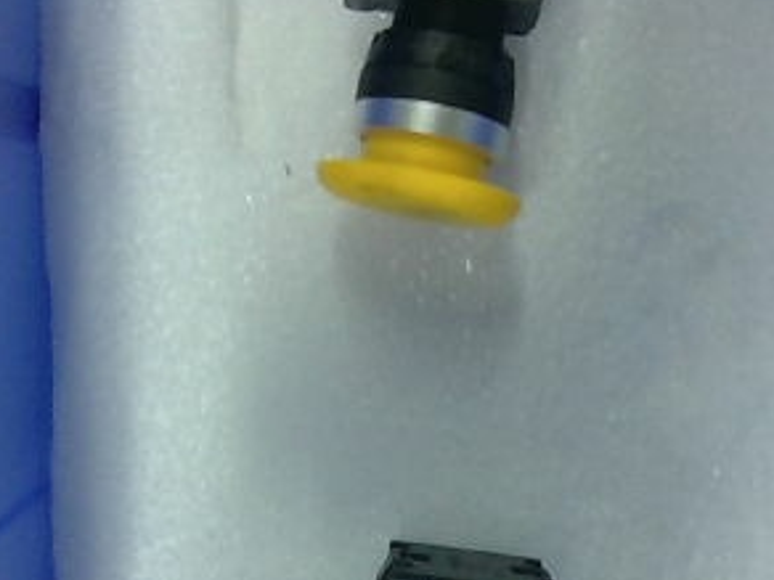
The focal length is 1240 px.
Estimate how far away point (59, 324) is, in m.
0.27
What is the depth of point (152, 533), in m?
0.27
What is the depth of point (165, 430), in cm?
26.6
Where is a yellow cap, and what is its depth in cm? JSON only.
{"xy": [422, 176], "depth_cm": 23.0}
